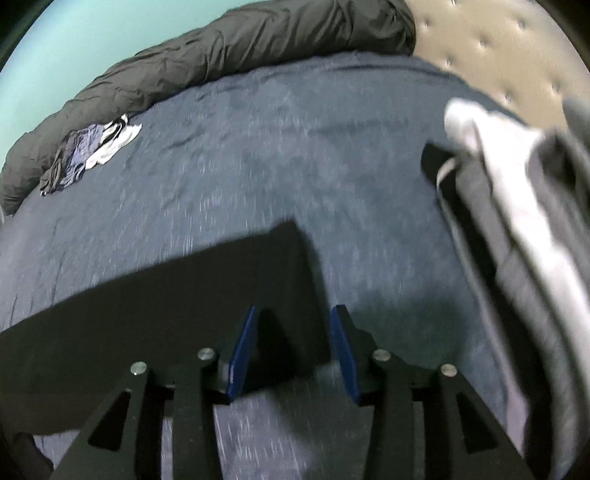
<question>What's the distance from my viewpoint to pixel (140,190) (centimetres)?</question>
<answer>26.5</answer>
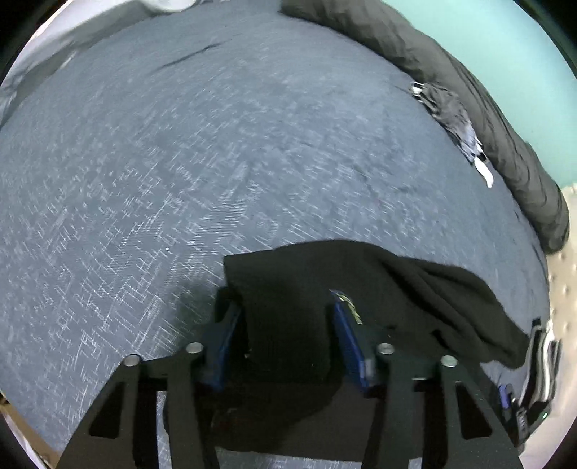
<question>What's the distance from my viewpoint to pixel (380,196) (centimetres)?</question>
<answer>26.7</answer>
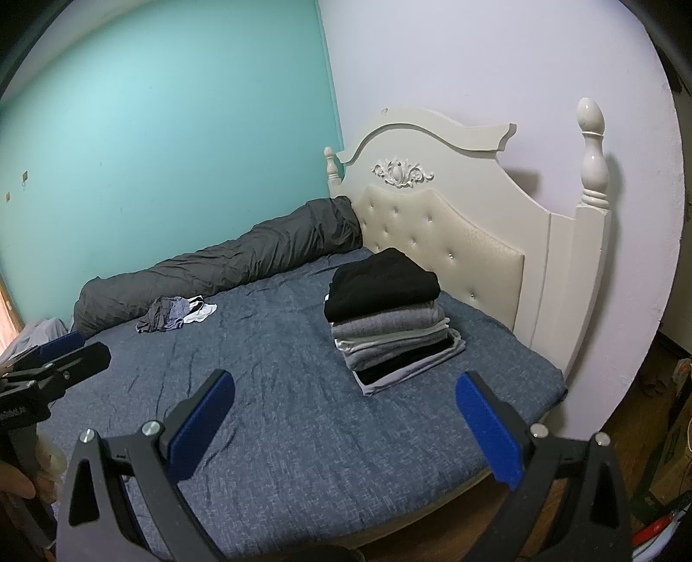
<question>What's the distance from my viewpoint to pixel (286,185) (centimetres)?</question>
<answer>142.7</answer>
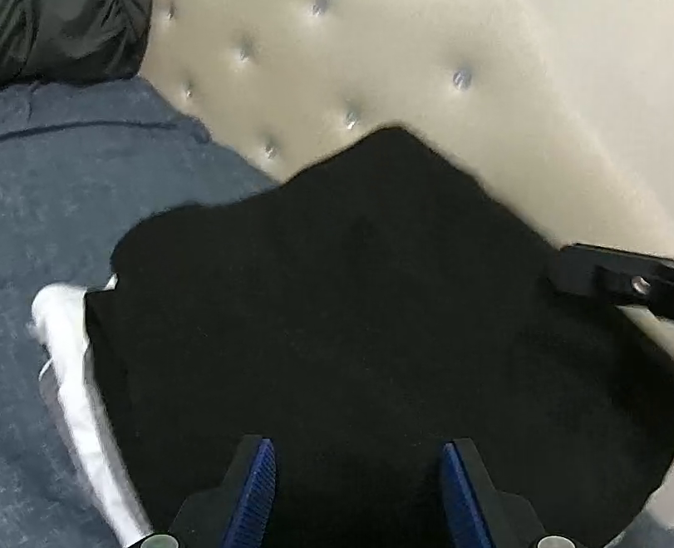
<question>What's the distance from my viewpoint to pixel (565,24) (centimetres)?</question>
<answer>39.3</answer>
